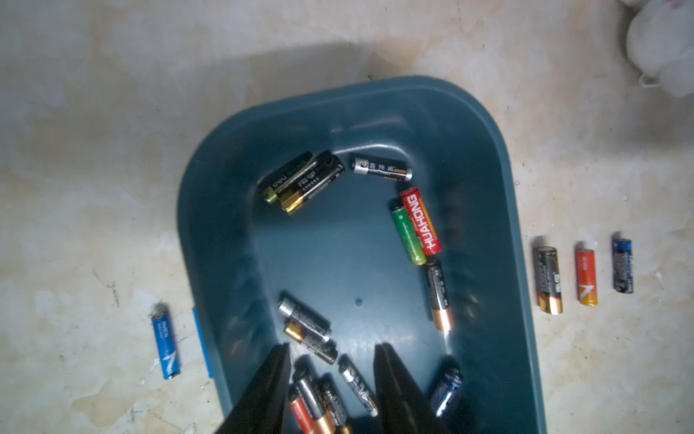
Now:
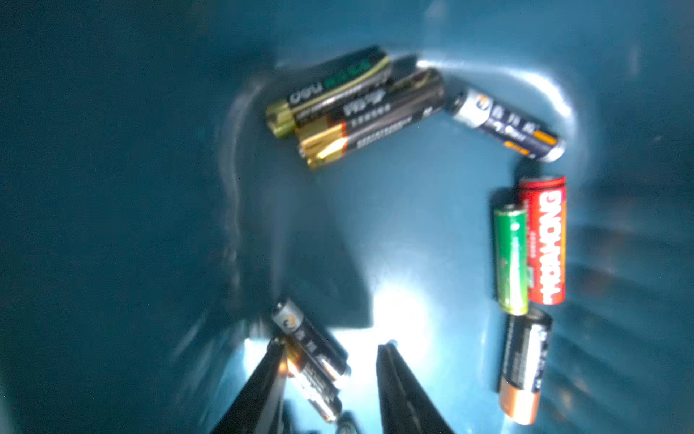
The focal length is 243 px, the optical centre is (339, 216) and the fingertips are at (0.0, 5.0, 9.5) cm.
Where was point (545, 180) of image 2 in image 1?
[408, 190]
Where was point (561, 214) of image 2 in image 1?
[420, 205]
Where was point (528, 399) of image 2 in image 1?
[444, 314]
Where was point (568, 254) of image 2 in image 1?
[435, 224]
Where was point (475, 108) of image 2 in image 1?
[360, 167]
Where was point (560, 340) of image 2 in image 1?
[451, 274]
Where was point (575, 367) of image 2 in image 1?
[467, 289]
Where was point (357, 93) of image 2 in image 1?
[303, 175]
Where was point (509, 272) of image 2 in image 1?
[408, 242]
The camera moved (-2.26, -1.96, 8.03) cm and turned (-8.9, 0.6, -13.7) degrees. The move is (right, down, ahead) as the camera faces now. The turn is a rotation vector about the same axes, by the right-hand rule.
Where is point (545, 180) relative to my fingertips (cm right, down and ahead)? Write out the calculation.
In image 1: (408, 190)
Lens distortion: small
Corrected for the turn = (408, 190) rotated by (8.9, -0.6, 13.7) degrees = (416, 169)
Disparity in x = 416 - 545 = -129 px
Pixels from centre = 416 - 339 = 77 px
Depth = (focal length * move right - pixels from centre * move ahead) / disparity = (243 * (-2.26) - 77 * 8.03) / (-129) = (-549.18 - 618.31) / (-129) = -1167.49 / (-129) = 9.1 cm
Right of the camera = (x - centre x) * depth / focal length = (545 - 339) * 9.1 / 243 = 7.7 cm
Down from the camera = (y - centre y) * depth / focal length = (180 - 216) * 9.1 / 243 = -1.3 cm
From the fingertips = (right, down, depth) - fingertips = (7.7, -1.3, 9.1) - (0.0, 5.0, 9.5) = (7.7, -6.3, -0.4) cm
Between the fingers? no
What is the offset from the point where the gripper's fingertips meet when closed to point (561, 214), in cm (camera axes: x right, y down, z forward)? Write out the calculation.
In image 1: (420, 205)
Lens distortion: small
Corrected for the turn = (420, 205) rotated by (8.9, -0.6, 13.7) degrees = (423, 187)
Disparity in x = 423 - 561 = -138 px
Pixels from centre = 423 - 339 = 84 px
Depth = (focal length * move right - pixels from centre * move ahead) / disparity = (243 * (-2.26) - 84 * 8.03) / (-138) = (-549.18 - 674.52) / (-138) = -1223.7 / (-138) = 8.9 cm
Right of the camera = (x - centre x) * depth / focal length = (561 - 339) * 8.9 / 243 = 8.1 cm
Down from the camera = (y - centre y) * depth / focal length = (214 - 216) * 8.9 / 243 = -0.1 cm
From the fingertips = (right, down, depth) - fingertips = (8.1, -0.1, 8.9) - (0.0, 5.0, 9.5) = (8.1, -5.1, -0.6) cm
Between the fingers? no
